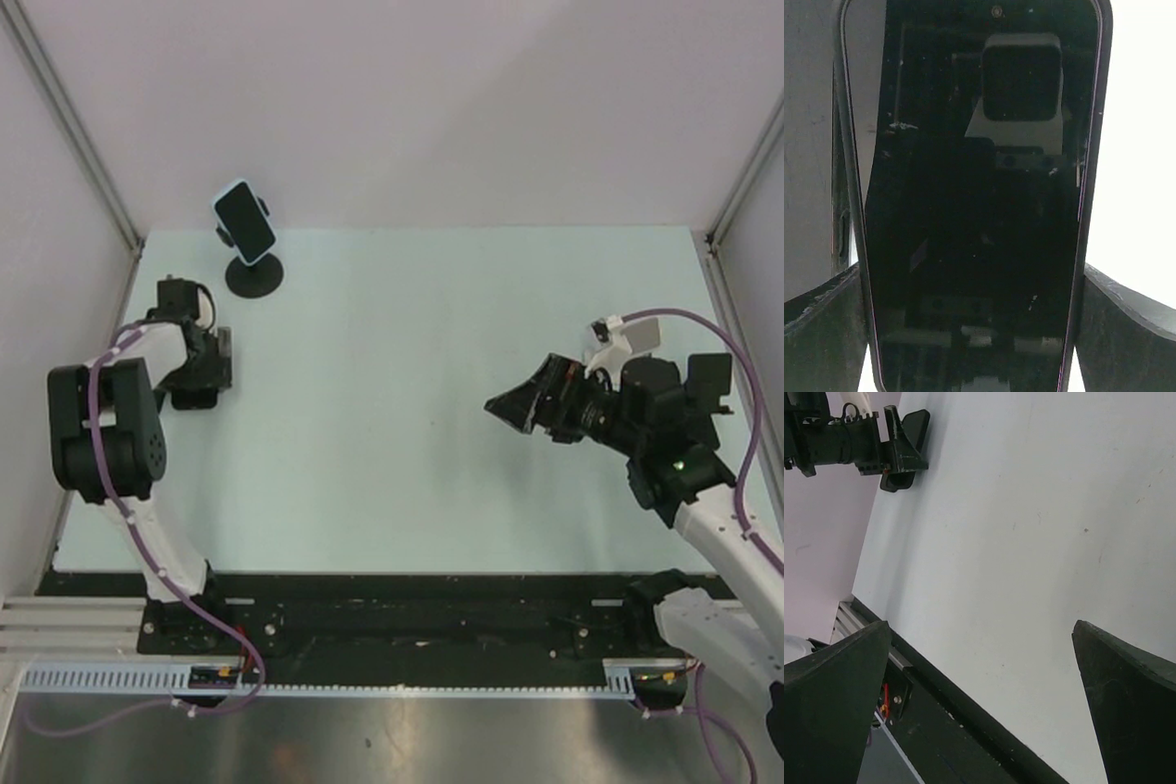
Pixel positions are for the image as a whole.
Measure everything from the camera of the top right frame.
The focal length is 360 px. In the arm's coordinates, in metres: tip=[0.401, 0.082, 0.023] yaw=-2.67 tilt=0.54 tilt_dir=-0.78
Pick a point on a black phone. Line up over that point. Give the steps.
Black phone: pixel (974, 202)
Going straight down, the gripper lands at: (972, 265)
Error right in the picture ~ 0.006 m
Error up in the picture ~ 0.036 m
Picture right, in the arm's axes = (cos(yaw), sin(yaw)) = (cos(-2.67), sin(-2.67)) = (-0.891, -0.454)
Picture up, in the arm's axes = (-sin(yaw), cos(yaw)) = (0.454, -0.891)
Move = error right * picture right + error up * picture up = 0.006 * (-0.891, -0.454) + 0.036 * (0.454, -0.891) = (0.011, -0.035) m
Goal = tip + move = (0.401, 0.082) + (0.011, -0.035) = (0.412, 0.047) m
Distance to move = sqrt(0.011**2 + (-0.035)**2) = 0.037 m
Lined up before the move (within 0.02 m)? 0.037 >= 0.02, so no
